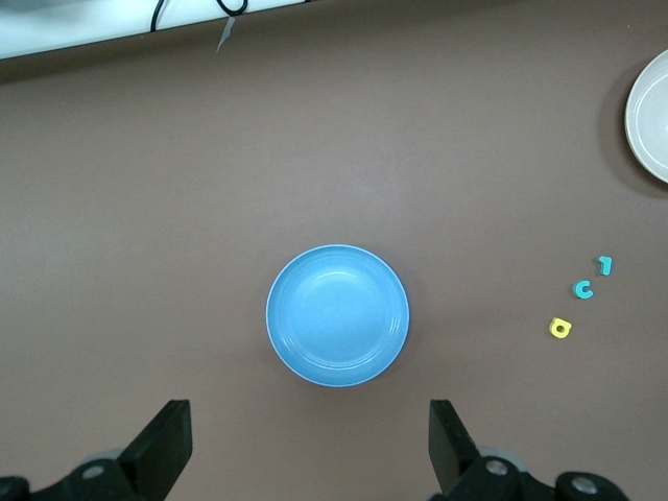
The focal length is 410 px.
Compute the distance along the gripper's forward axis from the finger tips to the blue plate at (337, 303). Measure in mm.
407 millimetres

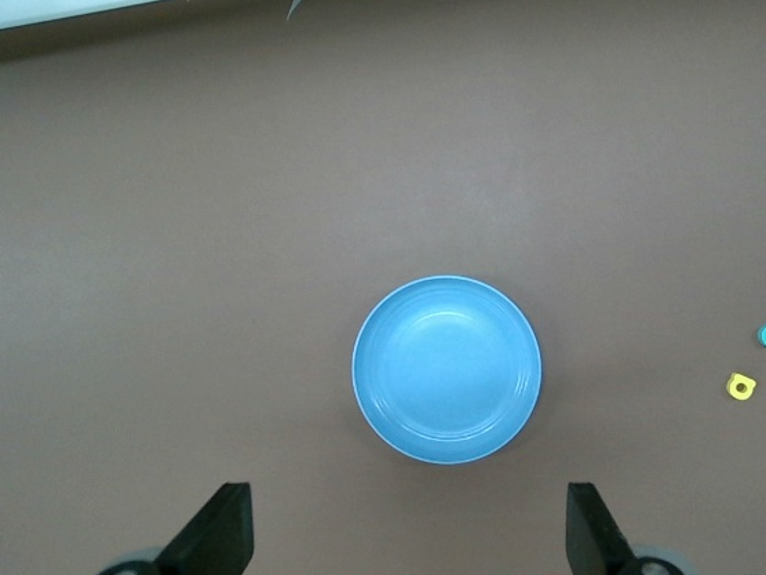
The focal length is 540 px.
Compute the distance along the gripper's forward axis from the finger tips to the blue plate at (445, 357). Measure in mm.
406 millimetres

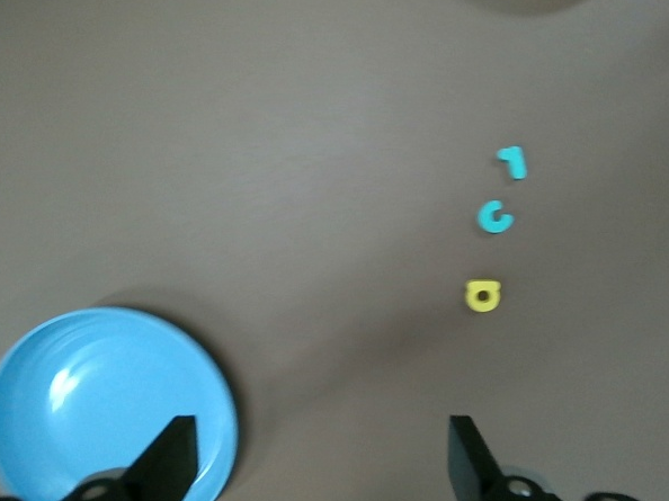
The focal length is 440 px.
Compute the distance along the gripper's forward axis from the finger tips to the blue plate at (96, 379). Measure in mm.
188 millimetres

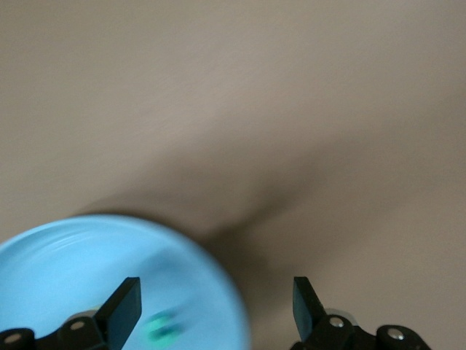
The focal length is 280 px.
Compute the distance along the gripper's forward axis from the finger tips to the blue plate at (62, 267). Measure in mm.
33 millimetres

